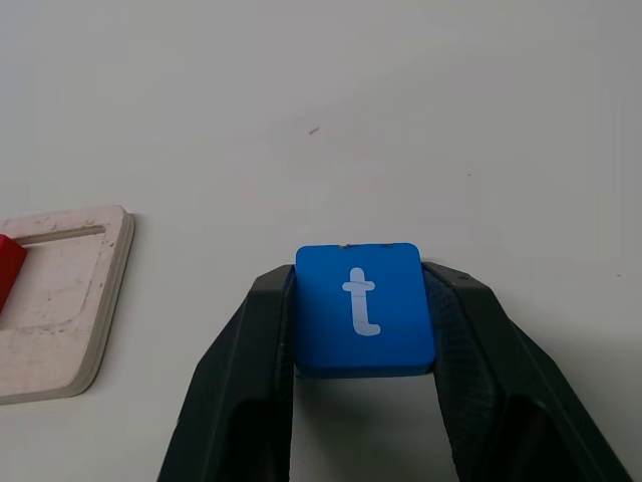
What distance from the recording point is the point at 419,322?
89 mm

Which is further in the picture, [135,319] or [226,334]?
[135,319]

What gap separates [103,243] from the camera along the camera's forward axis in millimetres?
132

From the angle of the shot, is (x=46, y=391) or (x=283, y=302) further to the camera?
(x=46, y=391)

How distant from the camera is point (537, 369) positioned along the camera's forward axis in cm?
6.2

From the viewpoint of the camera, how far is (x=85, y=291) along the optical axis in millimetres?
122

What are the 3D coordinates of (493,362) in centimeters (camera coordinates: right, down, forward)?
(2.8, 1.9, 6.2)

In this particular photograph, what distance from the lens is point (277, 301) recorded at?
0.08m

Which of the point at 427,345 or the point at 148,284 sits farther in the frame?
the point at 148,284

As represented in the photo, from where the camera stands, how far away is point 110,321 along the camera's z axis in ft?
0.39

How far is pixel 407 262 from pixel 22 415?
0.11 meters

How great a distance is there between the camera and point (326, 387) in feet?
0.33

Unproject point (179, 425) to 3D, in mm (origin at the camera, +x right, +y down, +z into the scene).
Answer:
(-20, 27, 58)

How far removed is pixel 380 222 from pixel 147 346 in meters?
0.08

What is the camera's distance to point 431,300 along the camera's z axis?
3.47 inches

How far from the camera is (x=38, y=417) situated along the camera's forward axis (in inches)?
4.07

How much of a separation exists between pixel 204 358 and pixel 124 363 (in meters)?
0.06

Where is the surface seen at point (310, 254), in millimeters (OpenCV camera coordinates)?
(-1, 3, 100)

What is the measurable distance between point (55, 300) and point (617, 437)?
0.503 ft

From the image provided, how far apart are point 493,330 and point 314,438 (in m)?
0.05
